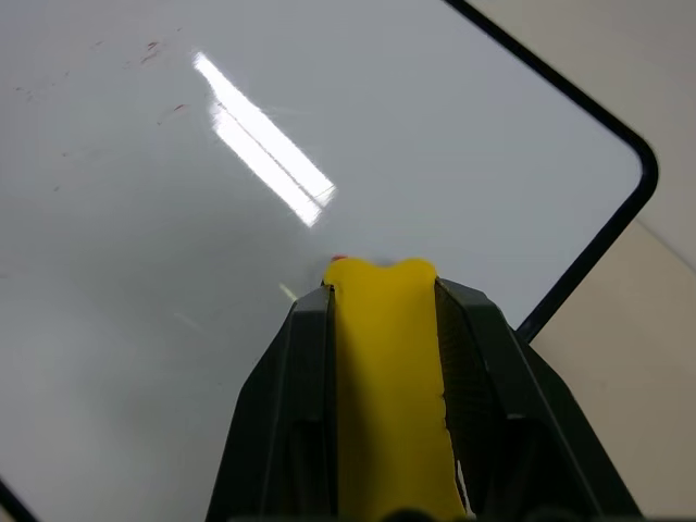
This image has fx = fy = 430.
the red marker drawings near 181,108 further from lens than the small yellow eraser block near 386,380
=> yes
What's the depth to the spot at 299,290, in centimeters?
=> It's 13.1 centimeters away.
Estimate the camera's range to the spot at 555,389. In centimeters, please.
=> 6.6 centimeters.
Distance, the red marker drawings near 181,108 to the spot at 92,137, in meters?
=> Around 0.029 meters, point to point.
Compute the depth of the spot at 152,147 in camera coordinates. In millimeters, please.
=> About 136 millimeters.
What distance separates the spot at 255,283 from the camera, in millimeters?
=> Roughly 131 millimeters.
